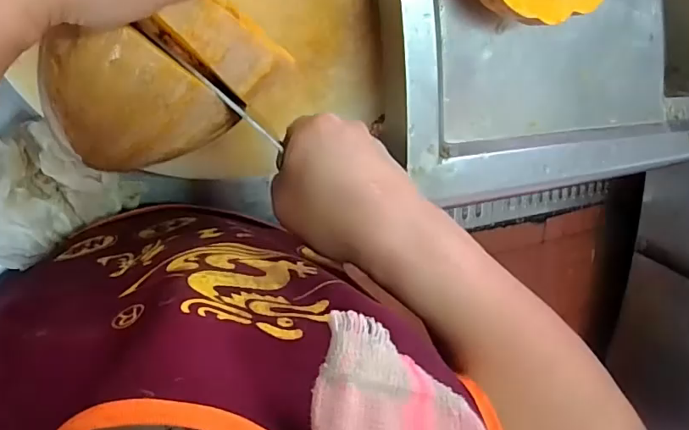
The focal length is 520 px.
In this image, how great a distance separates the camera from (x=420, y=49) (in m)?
0.38

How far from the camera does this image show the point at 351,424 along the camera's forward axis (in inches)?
5.66

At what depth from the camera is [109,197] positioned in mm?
421

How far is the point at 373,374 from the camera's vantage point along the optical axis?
5.89 inches

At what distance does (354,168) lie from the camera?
0.27 m

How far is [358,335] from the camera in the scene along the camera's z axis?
0.502 ft

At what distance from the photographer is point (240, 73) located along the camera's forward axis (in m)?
0.27

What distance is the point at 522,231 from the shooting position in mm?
1612
